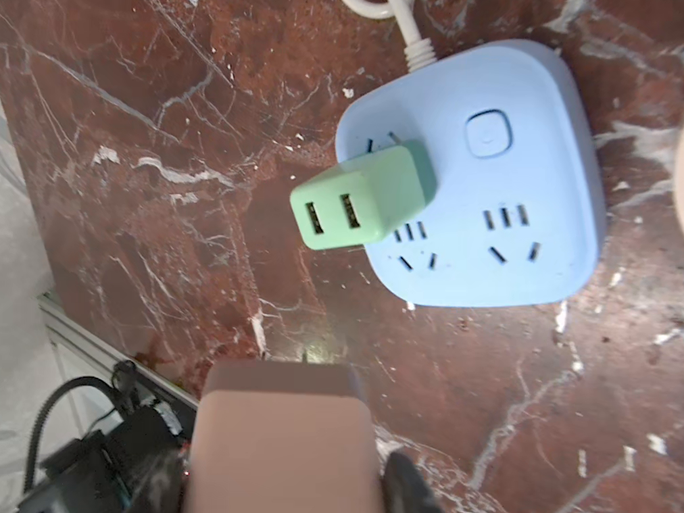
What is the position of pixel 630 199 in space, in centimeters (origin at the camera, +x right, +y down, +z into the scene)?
(10.9, -2.2, 19.3)

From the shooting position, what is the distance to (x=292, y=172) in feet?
0.917

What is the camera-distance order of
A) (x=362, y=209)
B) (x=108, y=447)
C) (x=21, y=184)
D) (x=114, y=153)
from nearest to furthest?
(x=362, y=209) < (x=114, y=153) < (x=108, y=447) < (x=21, y=184)

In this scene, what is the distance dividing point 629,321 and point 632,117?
8.0cm

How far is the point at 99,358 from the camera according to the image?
0.582 metres

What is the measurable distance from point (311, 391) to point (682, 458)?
0.194 m

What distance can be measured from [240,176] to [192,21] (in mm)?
100

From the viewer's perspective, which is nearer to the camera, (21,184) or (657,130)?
(657,130)

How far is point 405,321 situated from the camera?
277 millimetres

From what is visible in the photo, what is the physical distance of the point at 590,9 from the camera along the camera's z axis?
6.84 inches

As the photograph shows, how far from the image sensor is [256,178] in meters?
0.298

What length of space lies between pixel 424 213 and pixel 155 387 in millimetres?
408

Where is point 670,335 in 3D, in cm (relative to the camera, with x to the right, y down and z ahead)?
(12.8, 2.8, 20.7)

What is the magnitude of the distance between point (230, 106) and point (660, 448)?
10.84 inches

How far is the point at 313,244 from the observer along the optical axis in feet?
0.614

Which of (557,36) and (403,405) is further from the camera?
(403,405)

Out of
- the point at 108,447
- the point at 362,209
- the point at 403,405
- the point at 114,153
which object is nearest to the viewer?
the point at 362,209

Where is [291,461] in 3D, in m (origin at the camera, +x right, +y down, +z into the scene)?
(-0.011, 0.038, 0.094)

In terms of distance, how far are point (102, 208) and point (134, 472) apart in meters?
0.244

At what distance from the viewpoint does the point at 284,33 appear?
24.3 centimetres

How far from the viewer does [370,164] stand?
0.545 ft

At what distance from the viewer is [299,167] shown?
27.4 cm
